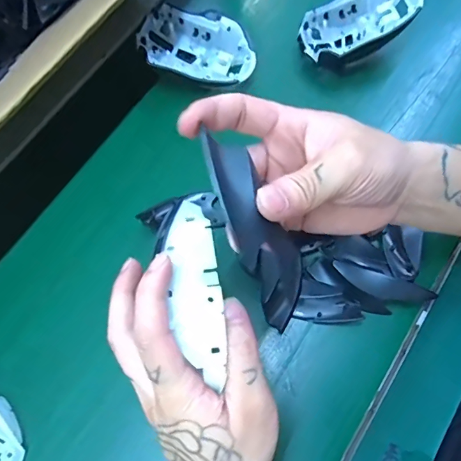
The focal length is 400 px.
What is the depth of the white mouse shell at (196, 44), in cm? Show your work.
Edge pixels: (141, 26), (255, 66)
True size ≈ 12.0 cm
Size in the image = sqrt((255 - 141)^2 + (66 - 26)^2) = 121 px
Depth = focal length * true size / size in the image = 400 * 12.0 / 121 = 39.7 cm
